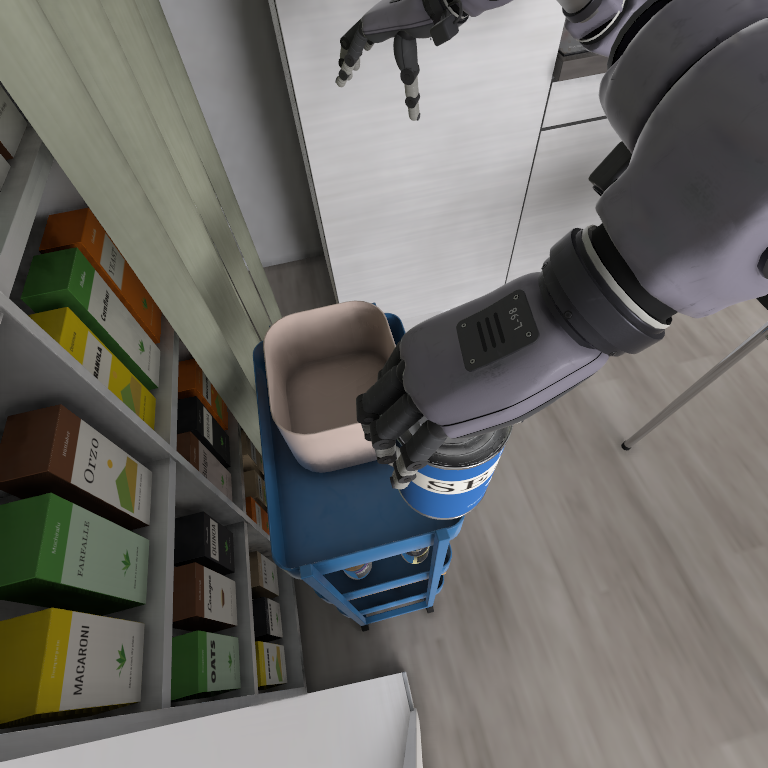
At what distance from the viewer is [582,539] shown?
4.230 feet

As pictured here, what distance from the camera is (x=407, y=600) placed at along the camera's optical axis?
107.5 centimetres

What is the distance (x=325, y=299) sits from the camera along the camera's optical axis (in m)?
1.879

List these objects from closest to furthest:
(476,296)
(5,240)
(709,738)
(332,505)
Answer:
1. (5,240)
2. (332,505)
3. (709,738)
4. (476,296)

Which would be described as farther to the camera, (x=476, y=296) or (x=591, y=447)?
(x=476, y=296)

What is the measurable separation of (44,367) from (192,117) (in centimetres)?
81.1

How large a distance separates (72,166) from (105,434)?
13.33 inches

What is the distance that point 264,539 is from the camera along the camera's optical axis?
1.131m

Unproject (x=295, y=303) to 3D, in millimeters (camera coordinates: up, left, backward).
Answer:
(343, 377, -1877)

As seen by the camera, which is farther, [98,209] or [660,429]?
[660,429]

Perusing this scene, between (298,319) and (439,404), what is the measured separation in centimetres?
54.6

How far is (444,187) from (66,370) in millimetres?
1013

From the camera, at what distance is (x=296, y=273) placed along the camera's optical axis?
1978 mm

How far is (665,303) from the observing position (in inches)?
7.02

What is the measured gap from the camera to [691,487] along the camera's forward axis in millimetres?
1352

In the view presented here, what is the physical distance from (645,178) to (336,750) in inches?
9.92

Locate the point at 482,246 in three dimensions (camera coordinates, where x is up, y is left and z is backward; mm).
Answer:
(437, -313, -1399)

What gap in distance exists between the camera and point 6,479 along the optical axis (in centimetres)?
45.7

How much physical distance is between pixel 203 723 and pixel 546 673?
52.10 inches

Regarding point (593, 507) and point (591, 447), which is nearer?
point (593, 507)

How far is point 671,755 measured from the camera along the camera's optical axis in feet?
3.347

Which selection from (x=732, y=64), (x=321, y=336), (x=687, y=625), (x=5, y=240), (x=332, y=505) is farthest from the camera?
(x=687, y=625)

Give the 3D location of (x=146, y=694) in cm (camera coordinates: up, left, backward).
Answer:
(-37.0, 28.3, -52.4)
